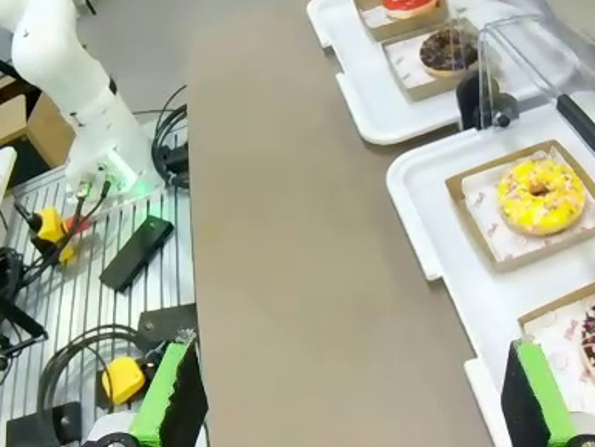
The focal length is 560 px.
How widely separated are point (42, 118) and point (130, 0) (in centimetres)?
178.5

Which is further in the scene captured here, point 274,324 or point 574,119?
point 274,324

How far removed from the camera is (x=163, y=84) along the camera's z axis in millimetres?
2828

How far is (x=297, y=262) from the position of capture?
25.29 inches

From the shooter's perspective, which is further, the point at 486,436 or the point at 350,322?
the point at 350,322

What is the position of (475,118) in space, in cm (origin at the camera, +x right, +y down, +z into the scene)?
(21.8, -12.9, 65.5)

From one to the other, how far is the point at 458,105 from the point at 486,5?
0.445 ft

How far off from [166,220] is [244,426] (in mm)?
536

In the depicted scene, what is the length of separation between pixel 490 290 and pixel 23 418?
72.0 centimetres

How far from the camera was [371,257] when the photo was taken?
612mm

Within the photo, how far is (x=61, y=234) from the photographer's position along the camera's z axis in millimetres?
980

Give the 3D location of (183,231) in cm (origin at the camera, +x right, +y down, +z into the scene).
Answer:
(-20.0, 1.4, 96.3)

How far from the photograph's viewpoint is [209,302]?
64.4 cm

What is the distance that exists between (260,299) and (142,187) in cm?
52.0

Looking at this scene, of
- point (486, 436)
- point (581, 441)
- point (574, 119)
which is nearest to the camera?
point (581, 441)

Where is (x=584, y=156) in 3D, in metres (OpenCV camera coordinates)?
(0.333, -0.077, 0.585)

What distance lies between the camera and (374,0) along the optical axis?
941mm

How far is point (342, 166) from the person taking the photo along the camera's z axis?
72.1 centimetres

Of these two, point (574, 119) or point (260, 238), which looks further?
point (260, 238)

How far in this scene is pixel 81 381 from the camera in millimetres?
808

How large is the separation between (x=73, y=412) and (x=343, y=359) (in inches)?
18.58

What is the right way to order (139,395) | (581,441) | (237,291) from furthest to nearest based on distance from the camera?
(139,395)
(237,291)
(581,441)

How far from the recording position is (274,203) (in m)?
0.715
